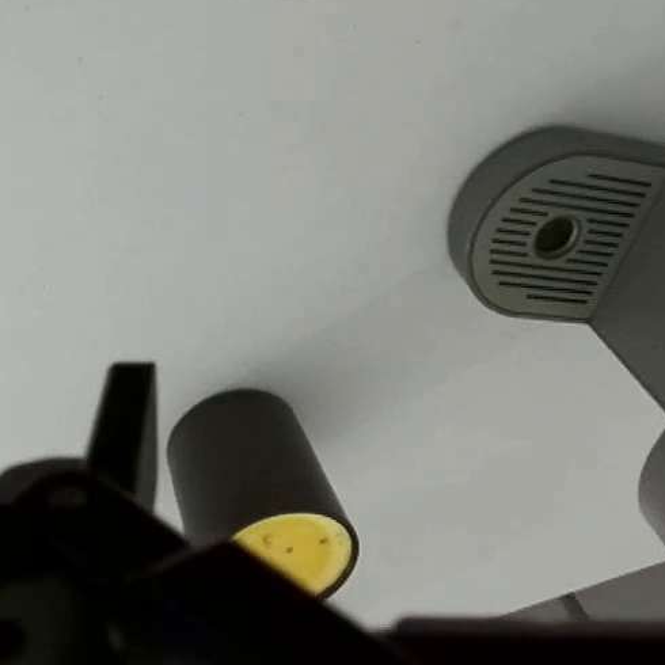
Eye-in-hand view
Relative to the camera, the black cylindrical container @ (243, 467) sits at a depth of 21.4 inches.
